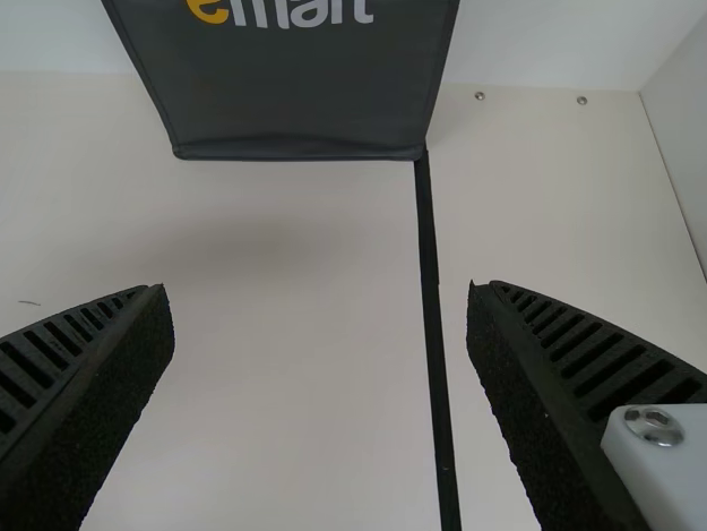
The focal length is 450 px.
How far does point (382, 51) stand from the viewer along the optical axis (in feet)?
1.29

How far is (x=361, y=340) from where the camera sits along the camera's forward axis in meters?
0.44

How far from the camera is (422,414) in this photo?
41.4 cm

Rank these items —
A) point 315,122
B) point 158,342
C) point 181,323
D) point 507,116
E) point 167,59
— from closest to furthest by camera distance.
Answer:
point 158,342 → point 167,59 → point 181,323 → point 315,122 → point 507,116

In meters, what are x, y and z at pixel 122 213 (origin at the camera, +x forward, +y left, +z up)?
(0.491, 0.257, 0.058)

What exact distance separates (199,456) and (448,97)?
0.51 metres

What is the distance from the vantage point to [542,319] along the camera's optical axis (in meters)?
0.10

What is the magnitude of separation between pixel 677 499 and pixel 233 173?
0.52m

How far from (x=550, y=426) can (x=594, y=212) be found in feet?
1.71

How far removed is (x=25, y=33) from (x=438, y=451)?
663mm

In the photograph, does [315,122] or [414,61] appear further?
[315,122]

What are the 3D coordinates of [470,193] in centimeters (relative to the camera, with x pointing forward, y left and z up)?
(52.3, -13.7, 8.5)

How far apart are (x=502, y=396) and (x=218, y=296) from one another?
39.9cm

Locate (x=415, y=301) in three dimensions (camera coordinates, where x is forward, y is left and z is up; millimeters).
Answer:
(462, -64, -38)

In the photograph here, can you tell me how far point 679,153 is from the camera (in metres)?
0.53

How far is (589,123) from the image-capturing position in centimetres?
57.9

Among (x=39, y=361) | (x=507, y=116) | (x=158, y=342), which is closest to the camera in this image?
(x=39, y=361)

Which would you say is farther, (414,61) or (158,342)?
(414,61)

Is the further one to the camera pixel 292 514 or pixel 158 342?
pixel 292 514

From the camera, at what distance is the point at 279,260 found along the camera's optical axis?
47.4 cm

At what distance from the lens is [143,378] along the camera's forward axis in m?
0.10

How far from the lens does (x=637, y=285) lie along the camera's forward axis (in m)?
0.48

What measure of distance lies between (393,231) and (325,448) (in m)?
0.23
